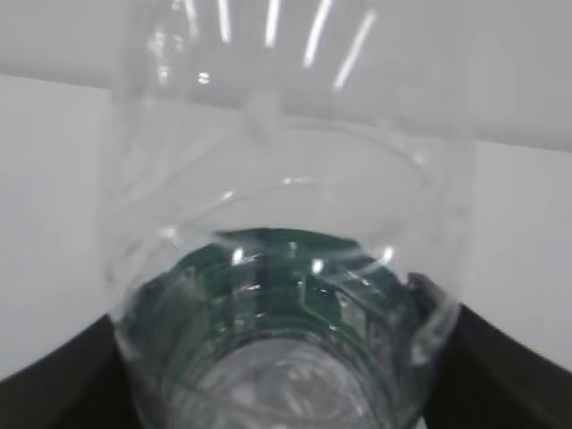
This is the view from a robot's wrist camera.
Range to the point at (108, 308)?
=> 0.189 metres
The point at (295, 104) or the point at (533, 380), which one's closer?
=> the point at (533, 380)
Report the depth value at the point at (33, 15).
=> 0.387 metres
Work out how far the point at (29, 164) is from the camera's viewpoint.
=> 0.284 metres
